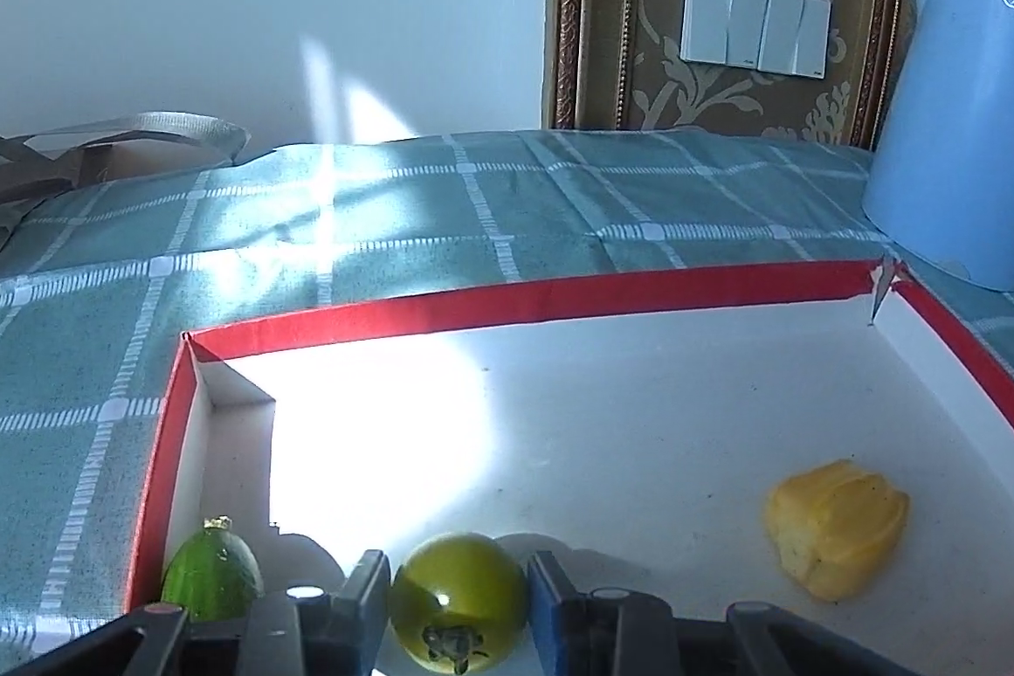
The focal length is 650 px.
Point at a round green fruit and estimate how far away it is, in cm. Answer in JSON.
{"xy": [455, 594], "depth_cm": 13.2}
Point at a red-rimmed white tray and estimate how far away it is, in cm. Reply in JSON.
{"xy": [620, 421], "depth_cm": 22.6}
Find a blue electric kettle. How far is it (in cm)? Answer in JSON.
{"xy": [969, 164], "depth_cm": 30.5}
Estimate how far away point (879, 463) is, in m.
0.210
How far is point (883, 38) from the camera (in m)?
0.504
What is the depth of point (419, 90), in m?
0.580
